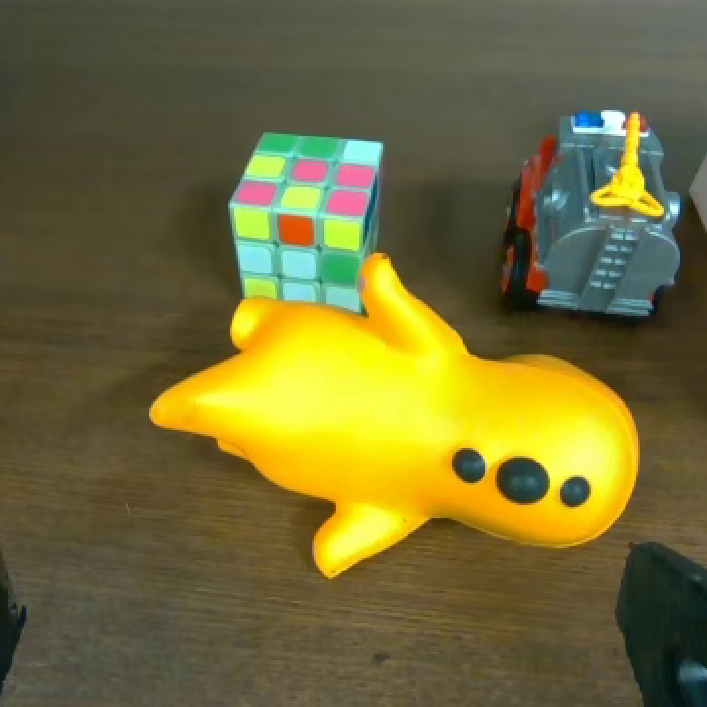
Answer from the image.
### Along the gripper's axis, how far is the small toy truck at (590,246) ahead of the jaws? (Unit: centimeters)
15.5 cm from the fingertips.

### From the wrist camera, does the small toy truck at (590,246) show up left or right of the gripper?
Going by the photo, right.

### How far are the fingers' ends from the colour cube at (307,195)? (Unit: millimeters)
I estimate 191 mm.

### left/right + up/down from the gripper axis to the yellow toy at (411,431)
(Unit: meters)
Move the gripper 0.026 m to the right and 0.030 m down.

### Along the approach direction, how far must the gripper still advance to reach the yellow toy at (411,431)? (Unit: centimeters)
8.7 cm from the fingertips.

